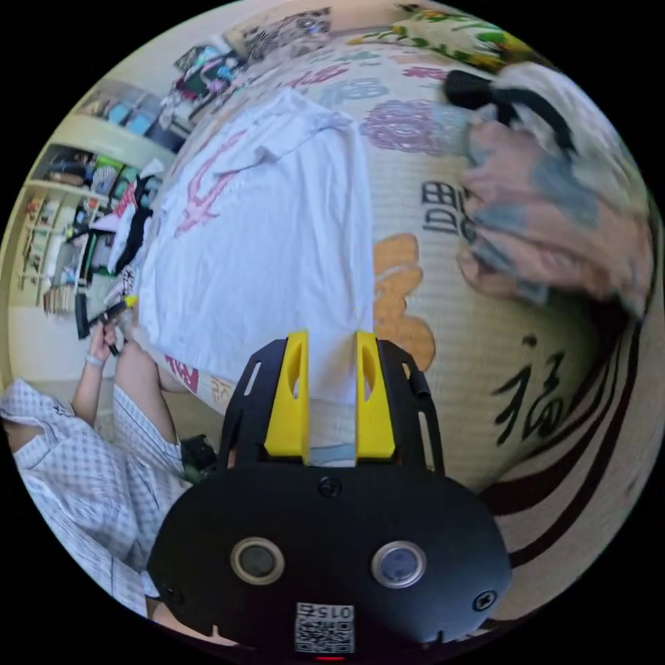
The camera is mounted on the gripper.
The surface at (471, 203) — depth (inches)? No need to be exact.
5 inches
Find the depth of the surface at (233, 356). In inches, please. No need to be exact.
9 inches
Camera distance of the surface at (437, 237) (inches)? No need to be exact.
6 inches
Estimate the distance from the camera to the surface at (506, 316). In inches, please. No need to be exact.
5 inches
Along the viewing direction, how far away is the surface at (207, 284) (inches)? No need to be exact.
10 inches
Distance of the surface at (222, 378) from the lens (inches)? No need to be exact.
9 inches
